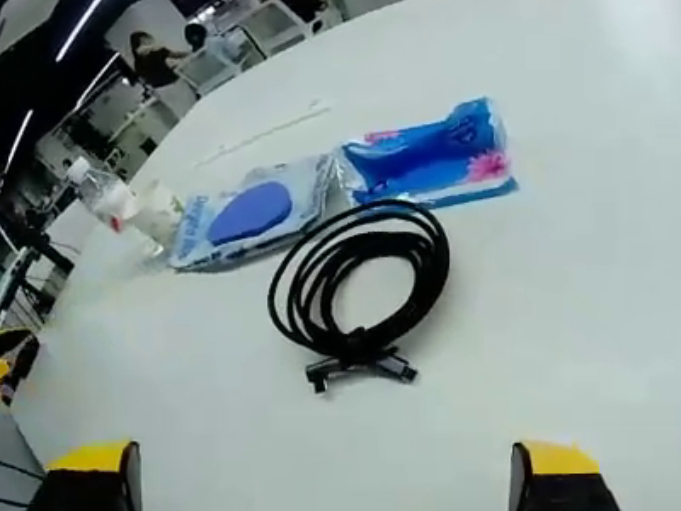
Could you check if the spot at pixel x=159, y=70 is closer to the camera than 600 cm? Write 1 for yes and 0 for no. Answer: 1
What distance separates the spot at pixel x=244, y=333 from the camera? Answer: 27.0 cm
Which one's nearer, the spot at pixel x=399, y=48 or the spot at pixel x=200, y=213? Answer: the spot at pixel x=200, y=213
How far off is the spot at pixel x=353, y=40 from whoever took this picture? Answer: 68.3 cm
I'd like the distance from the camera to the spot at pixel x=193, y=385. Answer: 25.9 cm
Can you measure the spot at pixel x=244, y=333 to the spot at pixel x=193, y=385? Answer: 6.3 cm
